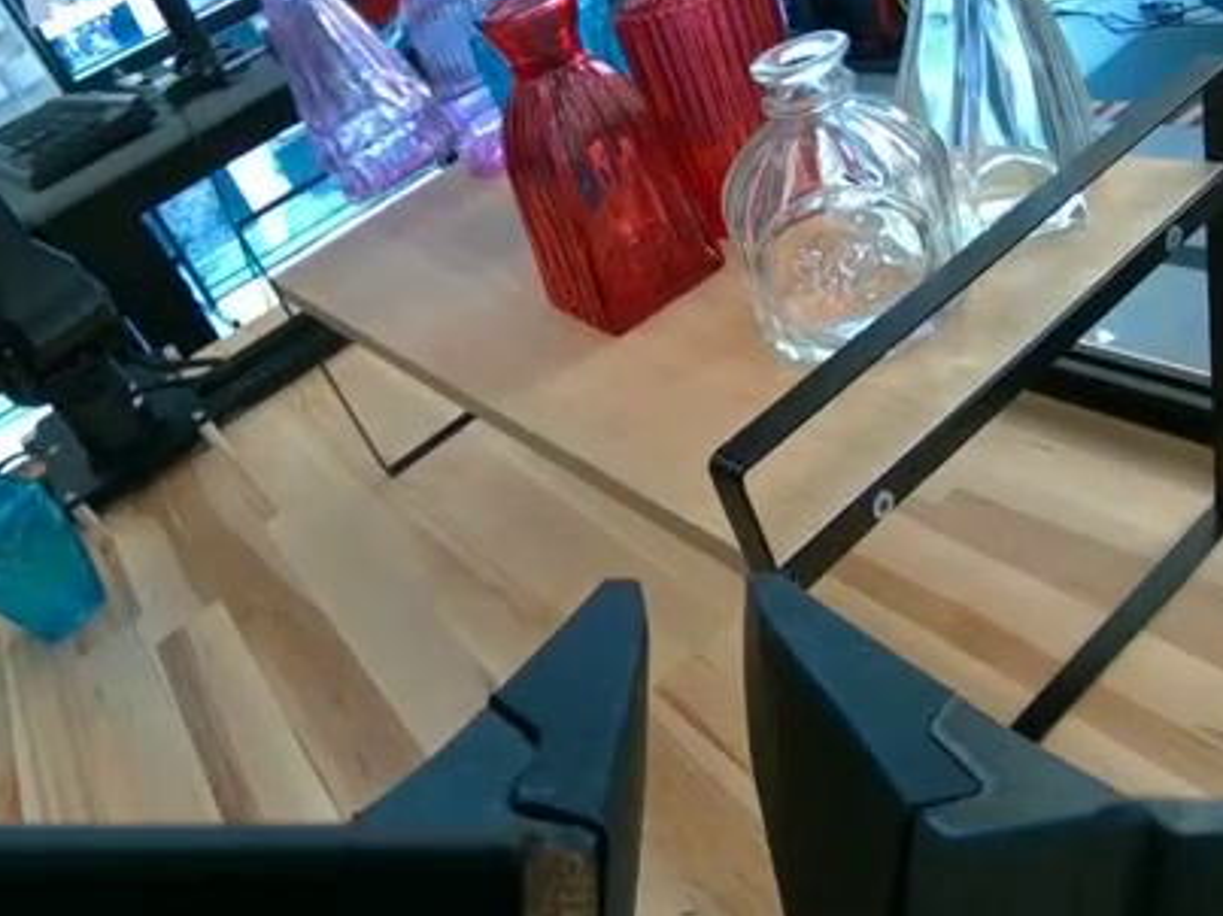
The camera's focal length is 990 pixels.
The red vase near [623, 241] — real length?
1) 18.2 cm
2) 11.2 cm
2) 11.2 cm
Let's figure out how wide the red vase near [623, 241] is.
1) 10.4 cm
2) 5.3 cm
2) 5.3 cm
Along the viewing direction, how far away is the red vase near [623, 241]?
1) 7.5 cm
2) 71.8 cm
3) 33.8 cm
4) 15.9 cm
3) 33.8 cm
